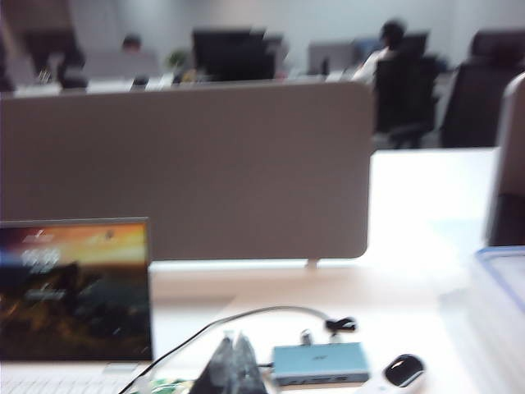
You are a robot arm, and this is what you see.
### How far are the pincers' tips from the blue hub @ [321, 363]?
About 427 millimetres.

